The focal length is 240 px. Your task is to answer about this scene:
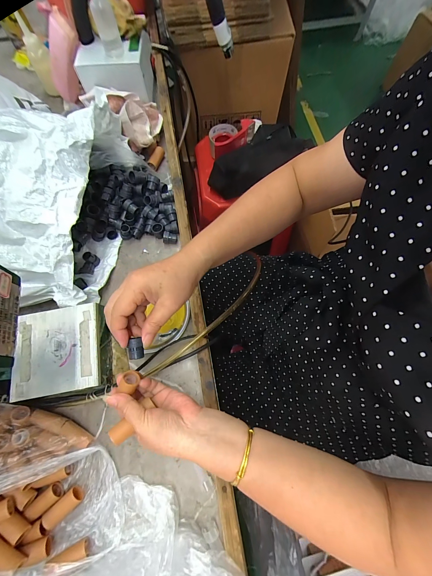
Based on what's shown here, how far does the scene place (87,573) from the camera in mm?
272

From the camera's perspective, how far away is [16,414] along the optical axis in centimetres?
31.3

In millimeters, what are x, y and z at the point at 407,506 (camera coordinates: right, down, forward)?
(164, 188, 205)

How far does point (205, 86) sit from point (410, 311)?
2.893 feet

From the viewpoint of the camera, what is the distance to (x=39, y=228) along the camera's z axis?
1.142ft

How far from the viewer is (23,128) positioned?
342mm

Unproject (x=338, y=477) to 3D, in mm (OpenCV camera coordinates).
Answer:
(122, 190, 238)

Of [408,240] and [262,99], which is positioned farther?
[262,99]

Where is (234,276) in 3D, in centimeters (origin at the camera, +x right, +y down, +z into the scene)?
(3.8, -2.2, 51.1)

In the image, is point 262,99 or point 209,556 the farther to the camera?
point 262,99

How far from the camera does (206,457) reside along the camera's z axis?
0.785ft

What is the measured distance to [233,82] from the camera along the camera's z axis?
2.583 ft

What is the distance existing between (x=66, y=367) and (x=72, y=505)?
175mm

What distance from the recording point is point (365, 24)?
1533mm

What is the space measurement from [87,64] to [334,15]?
212.8 centimetres

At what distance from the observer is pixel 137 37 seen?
0.52m

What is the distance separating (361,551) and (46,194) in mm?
528

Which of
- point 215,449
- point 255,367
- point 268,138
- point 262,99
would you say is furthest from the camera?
point 262,99

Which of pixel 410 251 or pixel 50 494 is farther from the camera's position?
pixel 50 494

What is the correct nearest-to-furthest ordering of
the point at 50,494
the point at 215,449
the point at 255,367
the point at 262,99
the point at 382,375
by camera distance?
the point at 382,375, the point at 215,449, the point at 50,494, the point at 255,367, the point at 262,99

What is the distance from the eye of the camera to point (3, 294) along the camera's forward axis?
0.696 ft

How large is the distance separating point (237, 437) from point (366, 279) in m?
0.20

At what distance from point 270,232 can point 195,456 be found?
0.29 meters
